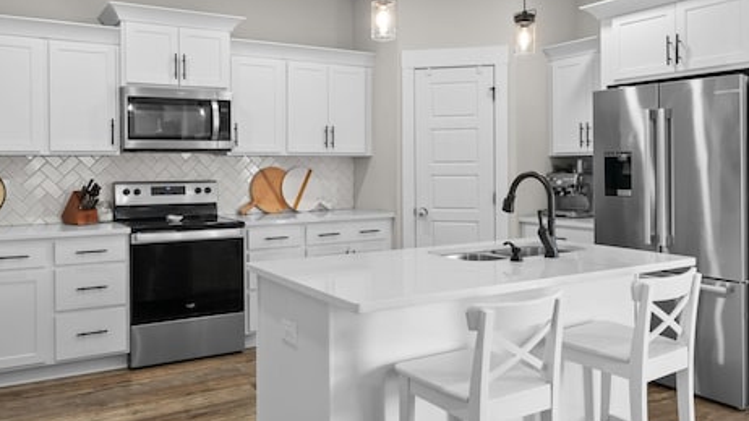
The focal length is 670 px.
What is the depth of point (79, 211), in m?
4.500
